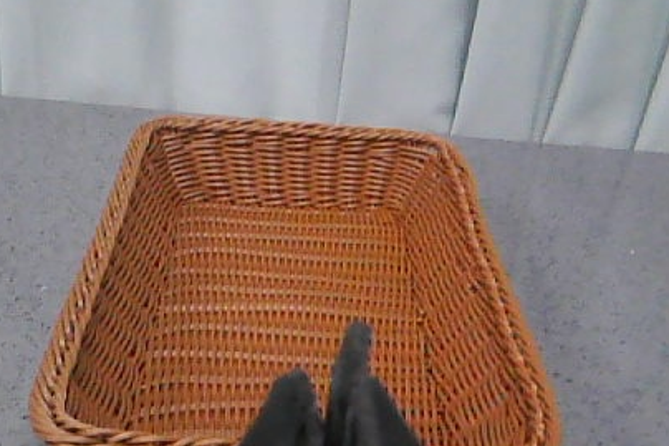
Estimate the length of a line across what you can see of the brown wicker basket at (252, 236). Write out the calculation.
Actual size ≈ 24.7 cm
Opposite edges: (64, 311), (510, 290)
Size in the image = √((510 - 64)² + (311 - 290)²) = 446 px
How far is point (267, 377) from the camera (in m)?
0.468
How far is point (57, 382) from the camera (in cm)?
37.2
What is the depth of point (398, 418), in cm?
9.8
